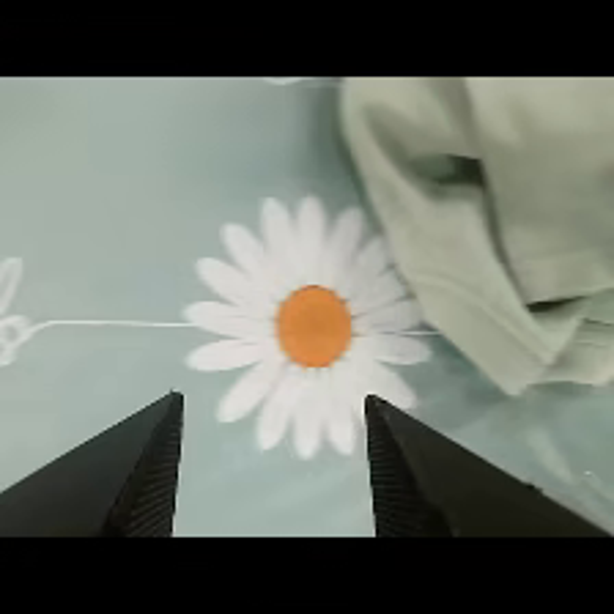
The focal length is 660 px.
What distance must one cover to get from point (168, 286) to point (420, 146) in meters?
0.139

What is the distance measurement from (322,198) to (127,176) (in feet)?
0.286

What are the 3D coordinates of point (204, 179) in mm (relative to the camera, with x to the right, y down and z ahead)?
(-36, -60, 286)

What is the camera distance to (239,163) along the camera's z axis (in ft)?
0.953

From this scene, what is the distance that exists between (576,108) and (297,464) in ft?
0.763

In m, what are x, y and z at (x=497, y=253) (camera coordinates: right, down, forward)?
(0.107, -0.033, 0.334)

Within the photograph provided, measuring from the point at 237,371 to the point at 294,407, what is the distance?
0.106ft

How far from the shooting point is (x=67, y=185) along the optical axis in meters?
0.272

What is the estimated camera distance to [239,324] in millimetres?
295

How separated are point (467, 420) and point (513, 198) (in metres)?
0.116

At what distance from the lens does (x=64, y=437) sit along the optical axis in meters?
0.277

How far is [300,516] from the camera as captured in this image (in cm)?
30.8

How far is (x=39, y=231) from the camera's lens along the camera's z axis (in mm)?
270

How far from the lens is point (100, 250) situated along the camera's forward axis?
27.7 cm

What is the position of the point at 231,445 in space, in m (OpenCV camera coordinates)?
(-0.025, 0.058, 0.298)

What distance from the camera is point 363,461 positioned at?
315 millimetres

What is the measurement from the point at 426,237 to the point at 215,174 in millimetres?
106

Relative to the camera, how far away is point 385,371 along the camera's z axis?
0.317 metres
